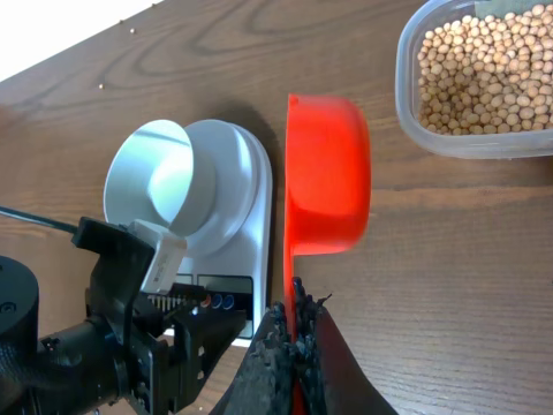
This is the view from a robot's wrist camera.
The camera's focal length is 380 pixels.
Input: Find the depth of the point at column 80, row 25. Answer in centimetres.
Output: 62.1 centimetres
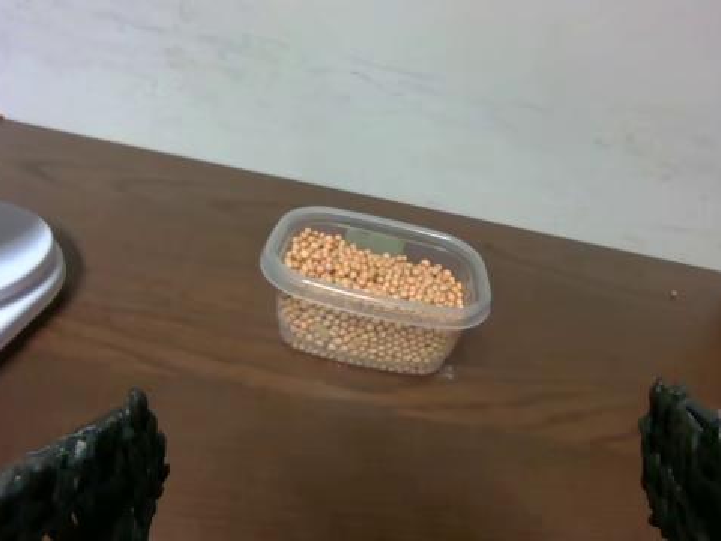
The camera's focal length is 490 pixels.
Input: Find the depth of the point at column 543, row 389. Answer in centimetres.
Output: 36.1 centimetres
